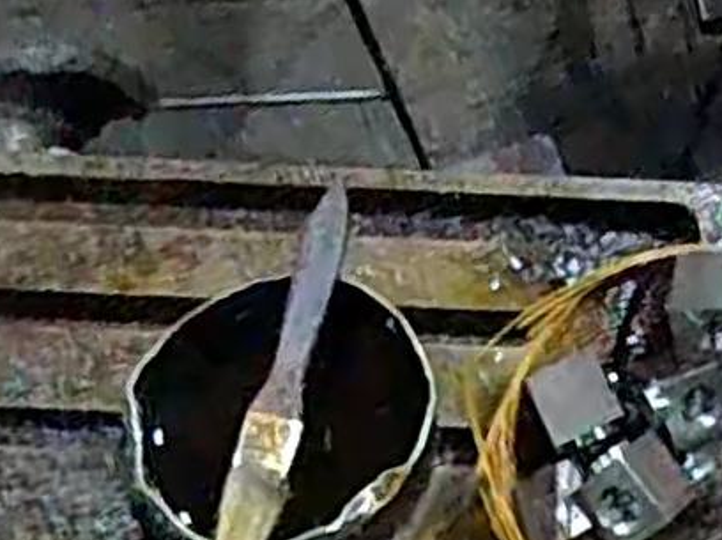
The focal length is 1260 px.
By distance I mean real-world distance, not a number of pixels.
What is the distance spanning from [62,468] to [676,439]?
0.245 metres

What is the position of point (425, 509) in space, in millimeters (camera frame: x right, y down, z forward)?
(26, 96, 509)

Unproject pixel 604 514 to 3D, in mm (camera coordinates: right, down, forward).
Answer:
(83, 84, 426)

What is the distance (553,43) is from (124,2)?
0.532 m

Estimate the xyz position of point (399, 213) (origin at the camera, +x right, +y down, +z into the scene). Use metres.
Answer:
(0.017, -0.025, 0.555)

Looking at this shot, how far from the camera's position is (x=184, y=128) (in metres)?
1.473

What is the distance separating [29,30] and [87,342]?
110.2 centimetres

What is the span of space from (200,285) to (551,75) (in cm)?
105.3

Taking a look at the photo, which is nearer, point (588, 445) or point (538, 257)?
point (588, 445)

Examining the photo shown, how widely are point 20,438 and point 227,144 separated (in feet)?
3.043

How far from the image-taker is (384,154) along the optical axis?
58.46 inches

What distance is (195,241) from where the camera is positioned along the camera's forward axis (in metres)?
0.553

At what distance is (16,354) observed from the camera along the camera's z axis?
1.806 ft

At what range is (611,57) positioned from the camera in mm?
1488

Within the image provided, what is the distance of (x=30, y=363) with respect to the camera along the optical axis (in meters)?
0.548

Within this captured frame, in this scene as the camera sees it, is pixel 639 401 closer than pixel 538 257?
Yes

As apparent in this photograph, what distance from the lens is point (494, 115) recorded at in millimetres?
1517

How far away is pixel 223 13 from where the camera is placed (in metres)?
1.617

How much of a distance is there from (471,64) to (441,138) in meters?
0.103

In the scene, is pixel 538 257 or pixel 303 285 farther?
pixel 538 257

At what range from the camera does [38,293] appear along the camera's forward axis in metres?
0.560
